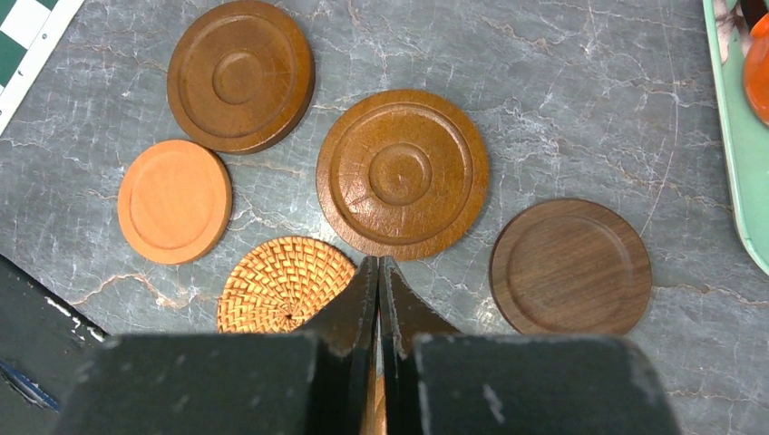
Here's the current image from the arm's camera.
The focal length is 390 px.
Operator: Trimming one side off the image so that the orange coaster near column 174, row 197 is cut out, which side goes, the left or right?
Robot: left
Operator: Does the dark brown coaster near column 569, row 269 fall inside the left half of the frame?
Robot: no
